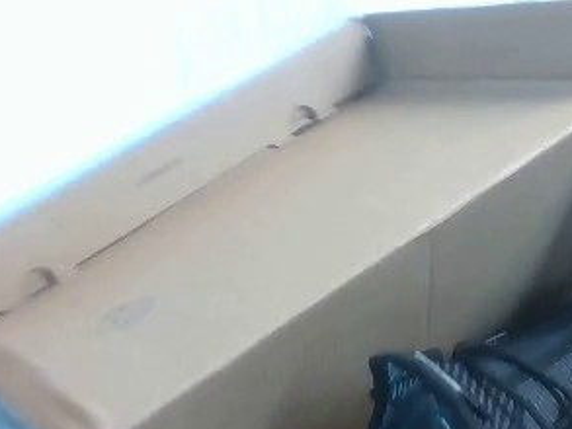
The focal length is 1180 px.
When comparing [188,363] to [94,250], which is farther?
[94,250]

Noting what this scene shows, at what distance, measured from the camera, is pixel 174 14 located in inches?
24.33

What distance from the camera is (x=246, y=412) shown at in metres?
0.500

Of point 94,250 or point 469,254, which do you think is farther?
point 94,250

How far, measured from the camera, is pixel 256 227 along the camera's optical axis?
23.43 inches

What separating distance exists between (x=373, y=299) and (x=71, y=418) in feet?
0.460

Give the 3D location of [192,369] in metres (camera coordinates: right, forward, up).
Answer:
(-0.039, 0.483, -0.064)

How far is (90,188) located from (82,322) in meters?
0.097

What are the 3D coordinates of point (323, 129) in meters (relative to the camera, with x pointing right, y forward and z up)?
(0.022, 0.693, 0.049)

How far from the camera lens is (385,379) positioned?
499 millimetres

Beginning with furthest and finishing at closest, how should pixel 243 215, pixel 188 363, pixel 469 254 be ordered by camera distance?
pixel 243 215
pixel 469 254
pixel 188 363

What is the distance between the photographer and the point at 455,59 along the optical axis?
672 millimetres

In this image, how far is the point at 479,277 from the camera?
1.873 feet

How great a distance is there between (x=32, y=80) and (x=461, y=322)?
24.0cm

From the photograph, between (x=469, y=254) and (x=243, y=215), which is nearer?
(x=469, y=254)

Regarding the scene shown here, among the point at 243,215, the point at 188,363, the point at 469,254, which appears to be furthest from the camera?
the point at 243,215

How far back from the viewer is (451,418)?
0.481 metres

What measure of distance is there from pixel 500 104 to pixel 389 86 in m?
0.113

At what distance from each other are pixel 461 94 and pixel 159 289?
0.673ft

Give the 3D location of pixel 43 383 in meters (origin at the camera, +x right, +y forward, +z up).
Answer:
(-0.105, 0.513, -0.074)

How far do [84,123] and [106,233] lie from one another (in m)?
0.063

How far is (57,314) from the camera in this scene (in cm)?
58.3

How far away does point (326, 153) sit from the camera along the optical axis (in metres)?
0.654
